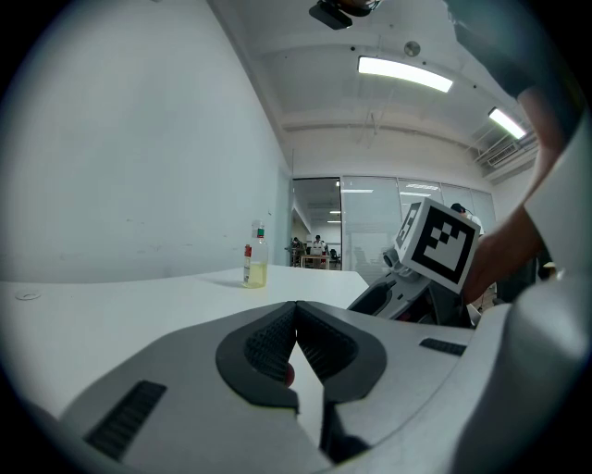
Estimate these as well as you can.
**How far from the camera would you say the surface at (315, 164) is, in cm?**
Depth: 234.4 cm.

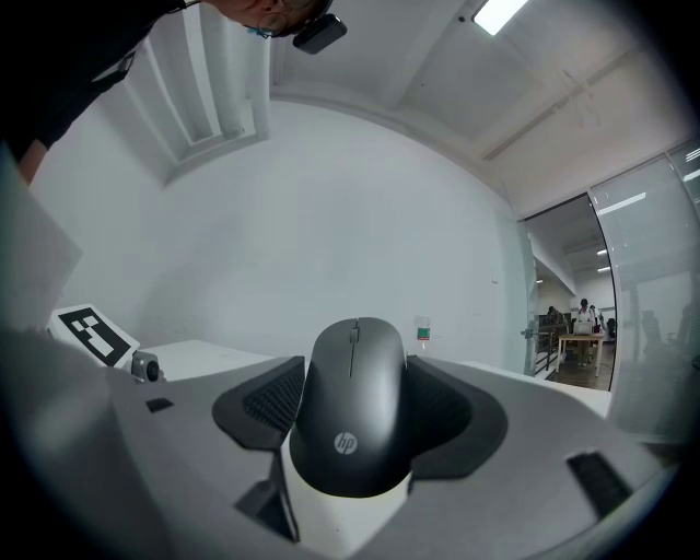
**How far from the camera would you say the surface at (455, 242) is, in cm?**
Depth: 96.7 cm.

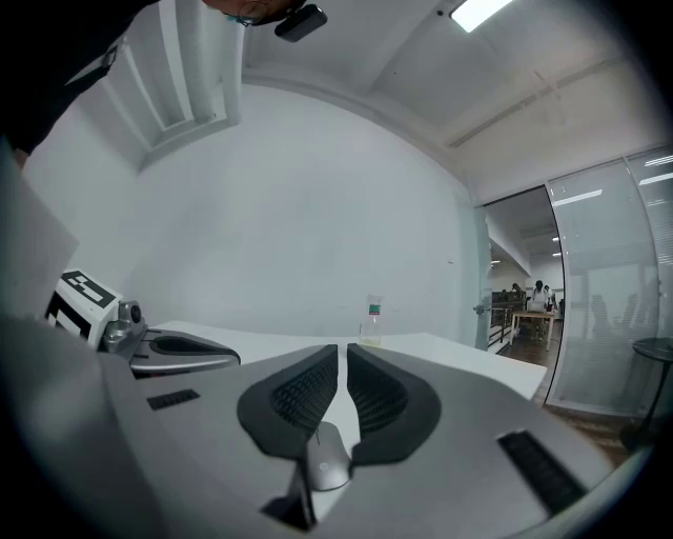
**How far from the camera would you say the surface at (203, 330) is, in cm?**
Depth: 44.5 cm.

